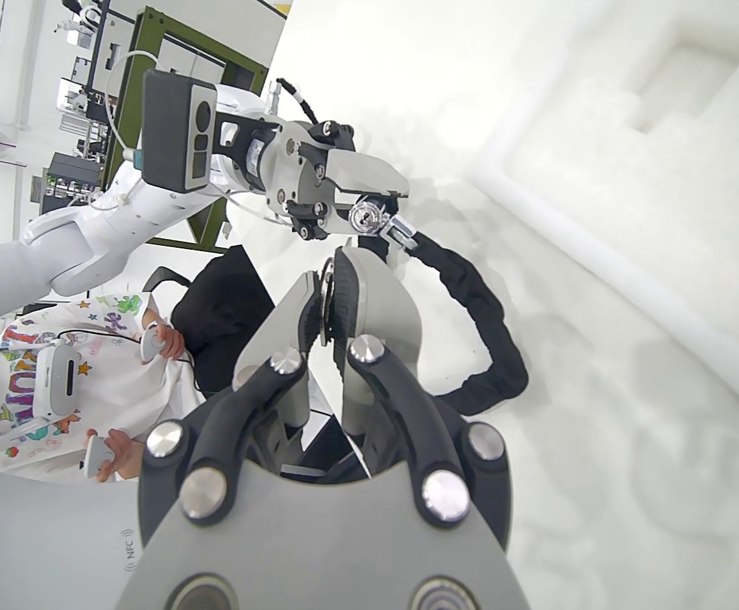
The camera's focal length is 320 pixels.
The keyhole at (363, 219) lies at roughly 192 mm from the camera.
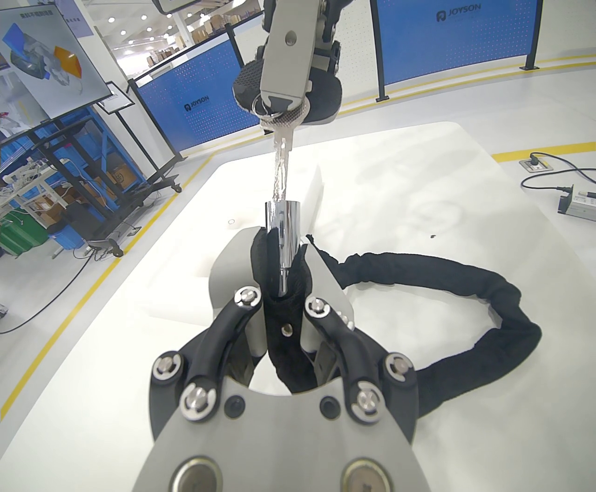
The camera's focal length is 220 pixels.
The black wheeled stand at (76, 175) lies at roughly 1970 mm from the camera.
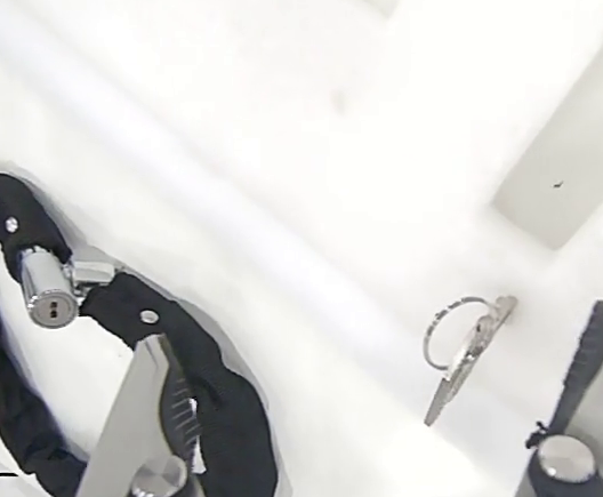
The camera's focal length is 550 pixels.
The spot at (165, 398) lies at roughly 109 mm from the camera.
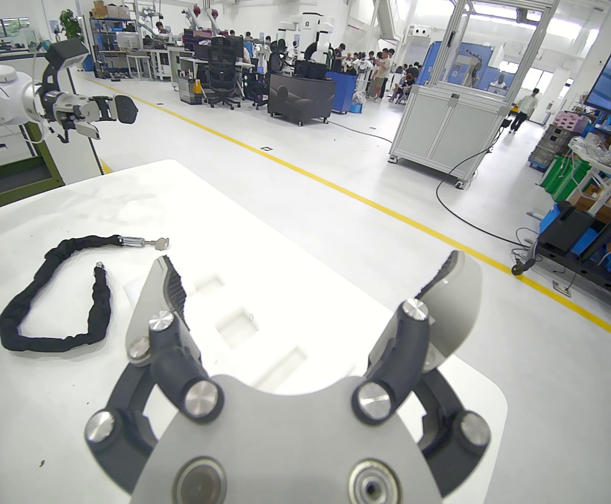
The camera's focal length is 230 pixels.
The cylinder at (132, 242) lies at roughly 443 mm from the camera.
